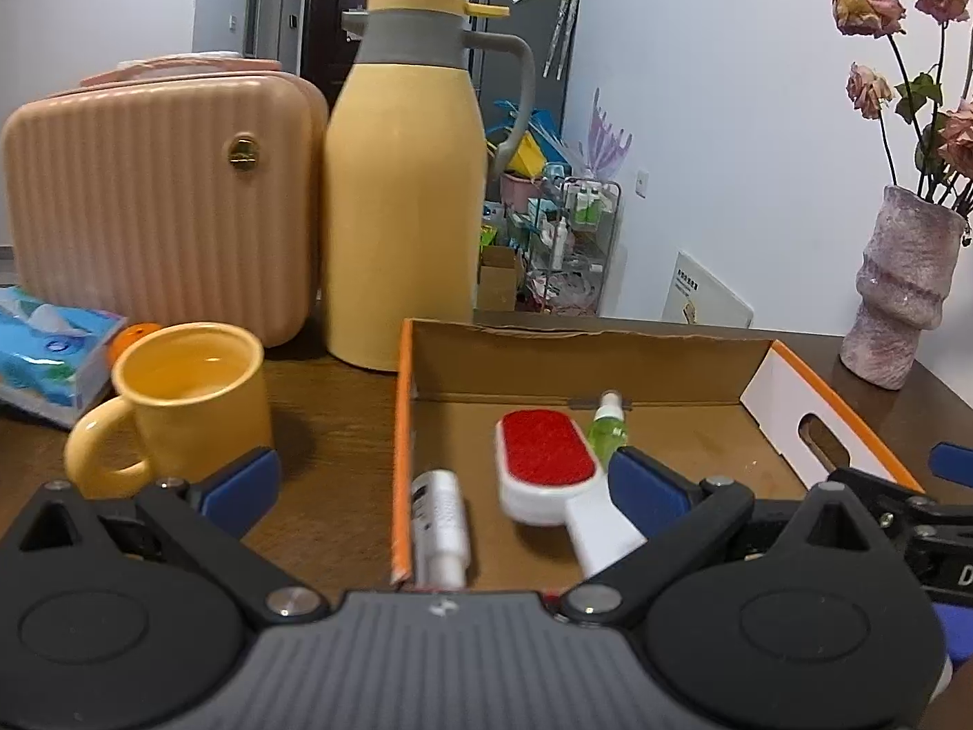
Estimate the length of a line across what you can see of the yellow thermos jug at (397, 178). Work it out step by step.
Actual span ≈ 13.1 cm
Opposite edges: (324, 168), (484, 190)
Span in pixels = sqrt((484 - 324)^2 + (190 - 168)^2) = 162 px
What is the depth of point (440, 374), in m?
0.395
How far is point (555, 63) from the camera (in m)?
2.644
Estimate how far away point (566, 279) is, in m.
2.130
